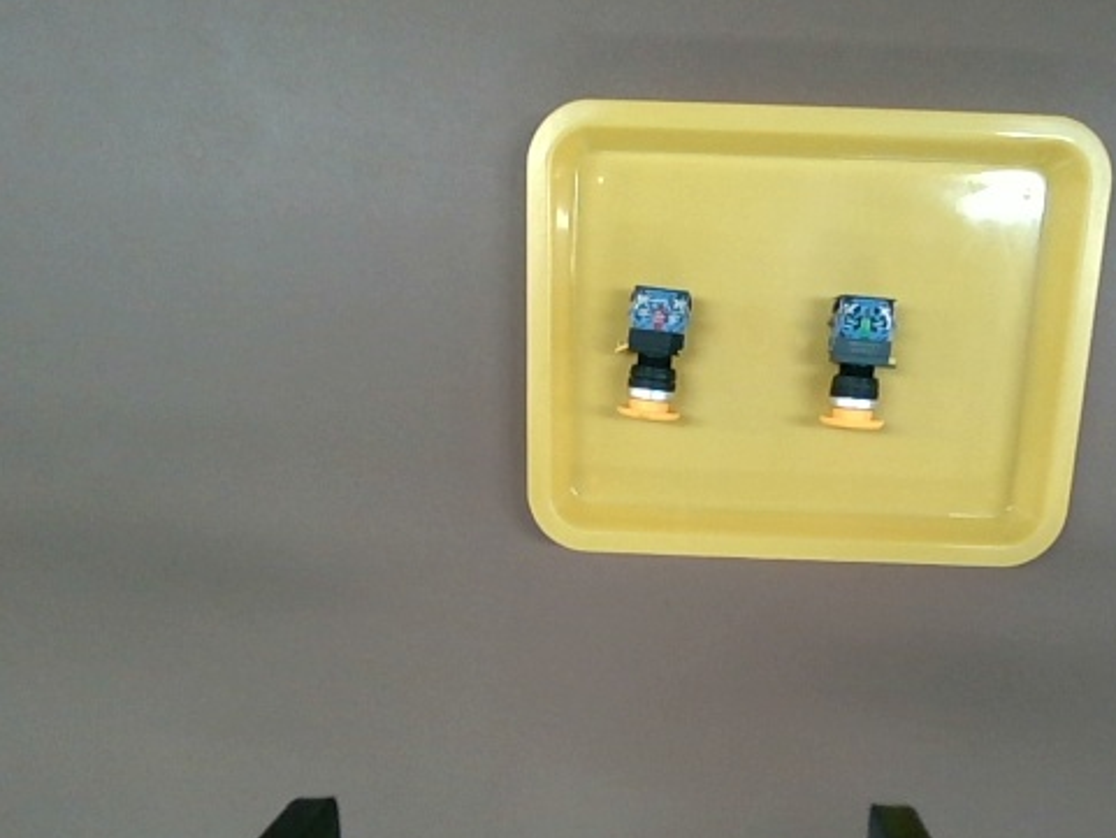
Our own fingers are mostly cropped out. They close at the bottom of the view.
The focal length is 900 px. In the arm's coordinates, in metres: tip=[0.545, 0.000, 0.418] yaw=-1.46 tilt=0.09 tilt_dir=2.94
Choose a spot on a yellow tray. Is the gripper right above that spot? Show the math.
Yellow tray: pixel (762, 210)
Spot straight below the gripper: (666, 457)
Gap right in the picture ≈ 0.060 m
Gap up in the picture ≈ 0.150 m
Picture right, in the arm's axes = (cos(yaw), sin(yaw)) = (cos(-1.46), sin(-1.46)) = (0.111, -0.994)
Picture up, in the arm's axes = (-sin(yaw), cos(yaw)) = (0.994, 0.111)
Move = gap right · picture right + gap up · picture up = 0.060 · (0.111, -0.994) + 0.150 · (0.994, 0.111) = (0.156, -0.043) m
Target = tip + move = (0.545, 0.000) + (0.156, -0.043) = (0.701, -0.043) m
Length of the move = √(0.156² + (-0.043)²) = 0.162 m
Lined up (within 0.02 m)? 0.162 ≥ 0.02, so no
